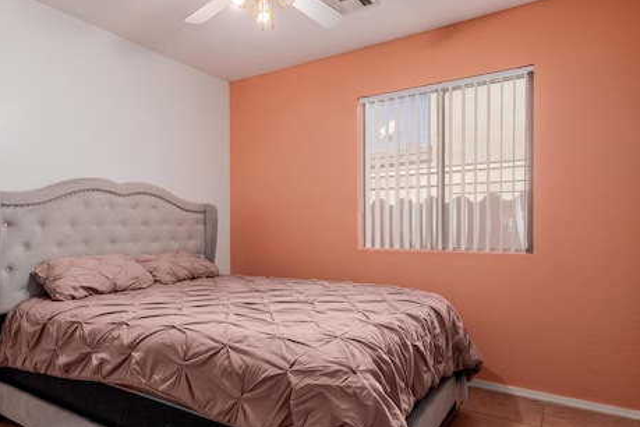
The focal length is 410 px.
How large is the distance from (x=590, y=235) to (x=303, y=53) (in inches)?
99.0

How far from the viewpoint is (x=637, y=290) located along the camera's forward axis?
102 inches

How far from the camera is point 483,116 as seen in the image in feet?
10.2

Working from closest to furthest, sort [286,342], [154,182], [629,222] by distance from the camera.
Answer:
[286,342]
[629,222]
[154,182]

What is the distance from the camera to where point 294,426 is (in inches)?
47.5

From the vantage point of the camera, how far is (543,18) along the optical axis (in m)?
2.88

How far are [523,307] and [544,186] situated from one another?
817 mm

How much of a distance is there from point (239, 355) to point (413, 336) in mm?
808

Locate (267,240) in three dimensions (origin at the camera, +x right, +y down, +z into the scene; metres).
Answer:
(-0.53, 0.27, 3.97)

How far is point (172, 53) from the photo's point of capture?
3.50m

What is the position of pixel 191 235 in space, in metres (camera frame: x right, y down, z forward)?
(-1.16, 0.20, 3.61)

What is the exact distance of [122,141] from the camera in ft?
10.3

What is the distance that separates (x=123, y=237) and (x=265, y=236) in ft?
4.46

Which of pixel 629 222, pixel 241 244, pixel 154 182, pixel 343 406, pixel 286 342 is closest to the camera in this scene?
pixel 343 406

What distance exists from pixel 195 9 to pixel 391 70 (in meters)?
1.55

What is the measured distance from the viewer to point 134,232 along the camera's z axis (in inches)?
122

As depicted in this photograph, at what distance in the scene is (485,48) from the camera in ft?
10.0

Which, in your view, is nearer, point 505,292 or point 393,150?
point 505,292

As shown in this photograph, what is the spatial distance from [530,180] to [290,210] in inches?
76.1

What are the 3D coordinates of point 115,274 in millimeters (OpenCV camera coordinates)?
(-1337, 396, 2571)

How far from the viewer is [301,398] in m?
1.22

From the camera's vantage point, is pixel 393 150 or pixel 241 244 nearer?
pixel 393 150

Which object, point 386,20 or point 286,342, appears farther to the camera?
point 386,20
